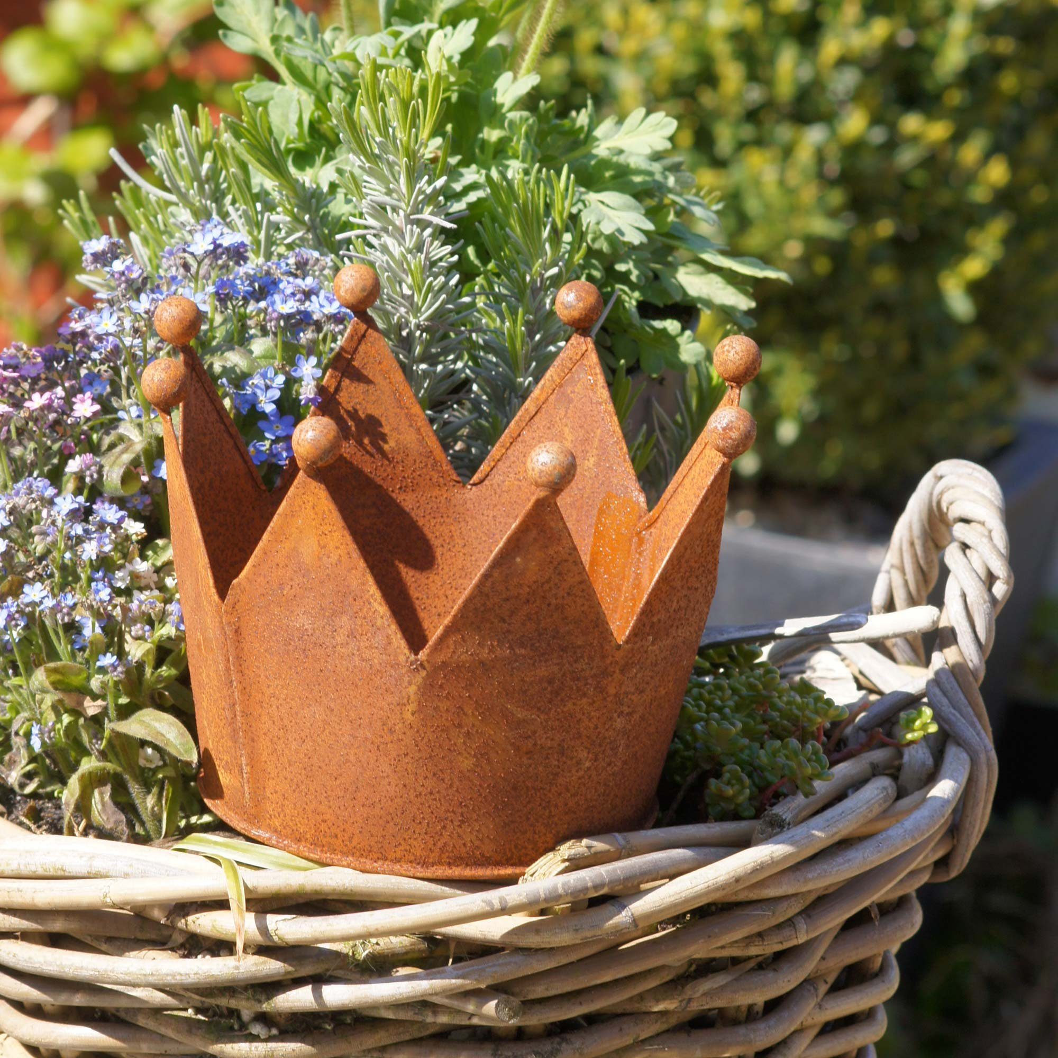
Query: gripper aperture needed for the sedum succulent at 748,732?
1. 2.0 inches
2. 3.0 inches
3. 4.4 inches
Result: 1
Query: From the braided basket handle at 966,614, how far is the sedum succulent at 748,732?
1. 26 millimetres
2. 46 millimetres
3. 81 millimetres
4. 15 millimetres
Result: 3
